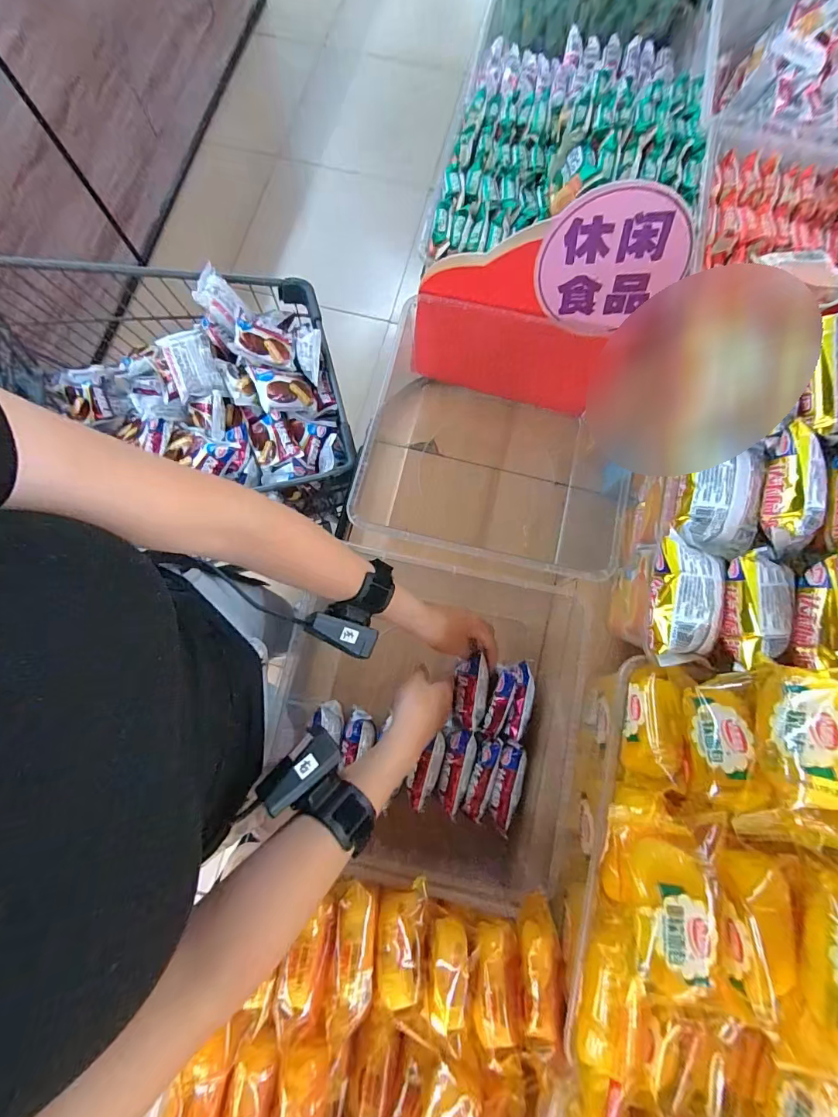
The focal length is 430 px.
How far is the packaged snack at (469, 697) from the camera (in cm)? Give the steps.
Edge pixels: (475, 652), (472, 732)
Actual span ~ 9.6 cm
Span in pixels = sqrt((475 - 472)**2 + (732 - 652)**2) = 80 px
Distance = focal length * actual span / span in pixels = 430 * 9.6 / 80 = 51.6 cm
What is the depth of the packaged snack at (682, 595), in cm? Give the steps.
Edge pixels: (673, 529), (663, 661)
Actual span ~ 10.0 cm
Span in pixels = sqrt((673 - 663)**2 + (661 - 529)**2) = 132 px
Distance = focal length * actual span / span in pixels = 430 * 10.0 / 132 = 32.6 cm
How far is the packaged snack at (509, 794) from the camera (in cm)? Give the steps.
Edge pixels: (519, 744), (498, 831)
Actual span ~ 10.2 cm
Span in pixels = sqrt((519 - 498)**2 + (831 - 744)**2) = 89 px
Distance = focal length * actual span / span in pixels = 430 * 10.2 / 89 = 49.3 cm
